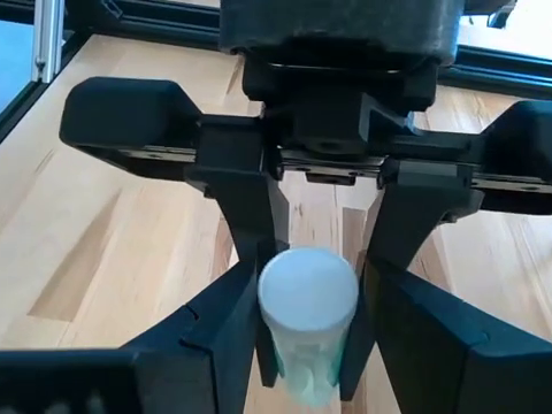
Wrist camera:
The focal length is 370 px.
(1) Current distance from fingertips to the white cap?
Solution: 1.8 centimeters.
